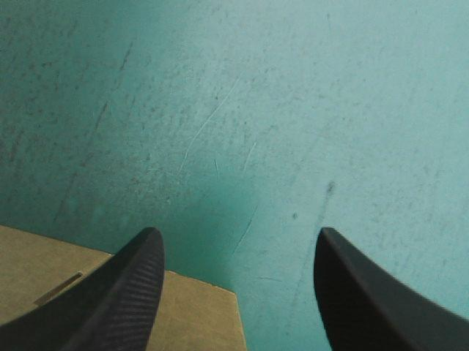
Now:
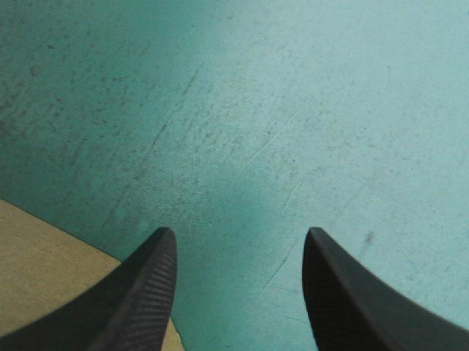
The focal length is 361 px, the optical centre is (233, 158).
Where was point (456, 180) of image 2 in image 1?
[407, 119]
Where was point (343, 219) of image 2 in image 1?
[303, 174]
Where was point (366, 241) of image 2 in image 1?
[328, 191]
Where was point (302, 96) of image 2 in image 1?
[244, 56]
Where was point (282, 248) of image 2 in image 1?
[246, 212]
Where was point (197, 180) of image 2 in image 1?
[149, 157]
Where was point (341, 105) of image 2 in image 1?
[285, 60]
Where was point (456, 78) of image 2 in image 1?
[394, 17]
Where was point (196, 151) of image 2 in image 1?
[143, 128]
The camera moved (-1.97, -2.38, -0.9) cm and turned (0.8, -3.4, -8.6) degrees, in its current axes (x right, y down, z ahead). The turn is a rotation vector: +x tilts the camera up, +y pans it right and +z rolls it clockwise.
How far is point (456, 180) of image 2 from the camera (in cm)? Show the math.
In image 1: (407, 119)
Lens distortion: small
Without the rotation = (407, 119) rotated by (-0.8, 3.4, 8.6) degrees = (438, 152)
Shift in y = 152 - 180 = -28 px
Pixels from centre = 152 - 158 = -6 px
Depth = (focal length * move down - pixels from centre * move ahead) / shift = (361 * (-2.38) - (-6) * (-0.9)) / (-28) = (-859.18 - 5.4) / (-28) = -864.58 / (-28) = 30.9 cm
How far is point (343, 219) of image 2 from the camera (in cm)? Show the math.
In image 1: (303, 174)
Lens distortion: small
Without the rotation = (303, 174) rotated by (-0.8, 3.4, 8.6) degrees = (322, 191)
Shift in y = 191 - 219 = -28 px
Pixels from centre = 191 - 158 = 33 px
Depth = (focal length * move down - pixels from centre * move ahead) / shift = (361 * (-2.38) - 33 * (-0.9)) / (-28) = (-859.18 - (-29.7)) / (-28) = -829.48 / (-28) = 29.6 cm
